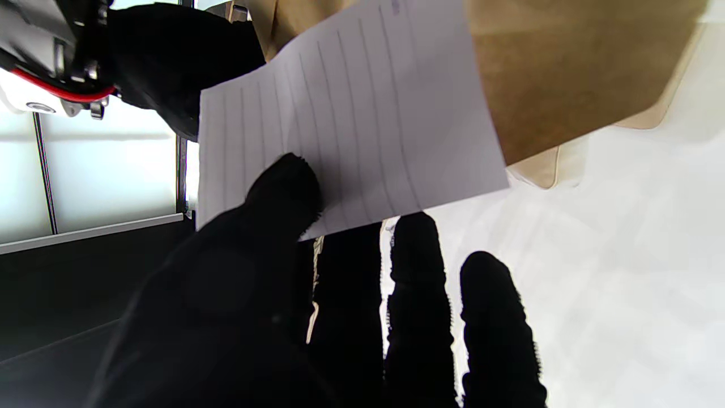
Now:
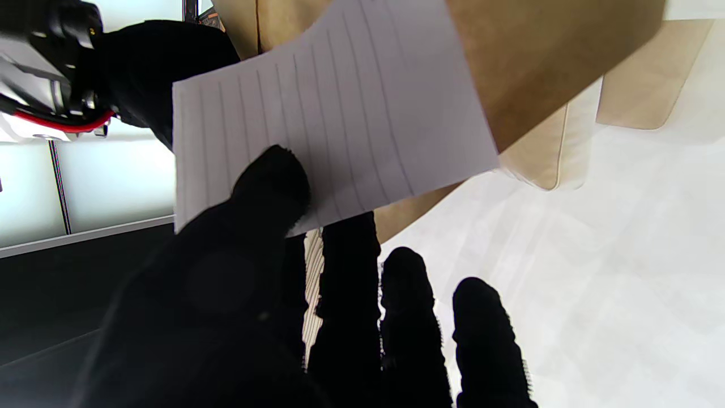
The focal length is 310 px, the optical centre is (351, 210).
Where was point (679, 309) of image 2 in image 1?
[675, 305]
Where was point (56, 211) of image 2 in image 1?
[42, 209]
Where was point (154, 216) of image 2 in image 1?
[149, 216]
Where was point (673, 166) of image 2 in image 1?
[669, 165]
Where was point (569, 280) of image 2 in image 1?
[566, 278]
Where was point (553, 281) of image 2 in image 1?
[550, 279]
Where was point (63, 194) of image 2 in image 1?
[50, 191]
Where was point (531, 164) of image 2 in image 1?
[529, 162]
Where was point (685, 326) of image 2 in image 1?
[681, 322]
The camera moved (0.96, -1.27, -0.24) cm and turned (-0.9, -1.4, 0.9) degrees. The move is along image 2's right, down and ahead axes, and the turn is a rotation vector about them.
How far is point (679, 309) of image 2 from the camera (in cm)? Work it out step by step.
Match in image 1: (675, 305)
Lens distortion: too large to triangulate
Depth: about 32.8 cm
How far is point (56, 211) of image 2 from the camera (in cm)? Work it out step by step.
Match in image 1: (42, 209)
Lens distortion: small
Without the rotation = (42, 209) rotated by (0.9, 1.4, -0.9) degrees = (57, 209)
Shift in y = 209 - 211 = -2 px, too small to triangulate
Depth: about 270.9 cm
